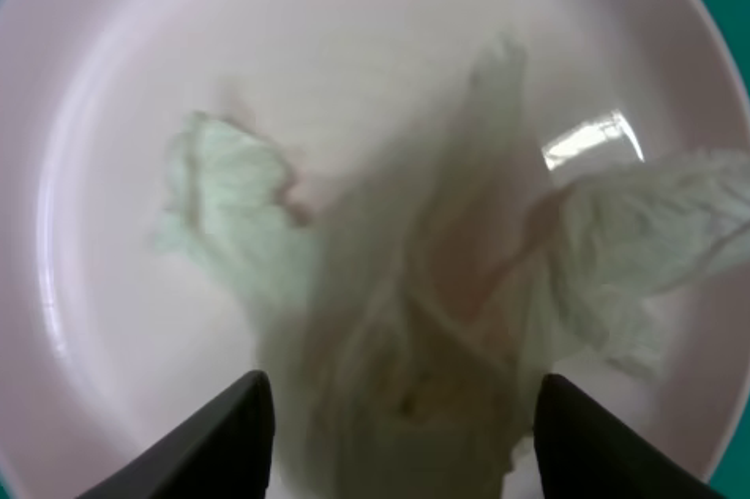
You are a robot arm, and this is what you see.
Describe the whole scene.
A round, pale pinkish plate fills most of the blurry view, with a teal surface showing at its corners. A crumpled, thin whitish sheet with a few brownish marks lies on the plate. Two dark gripper fingers reach in from the bottom.
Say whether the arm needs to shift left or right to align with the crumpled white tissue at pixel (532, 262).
right
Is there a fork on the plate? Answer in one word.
No
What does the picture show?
A crumpled, pale tissue-like sheet lies on a light pinkish plate, with two dark gripper fingers at the bottom edge.
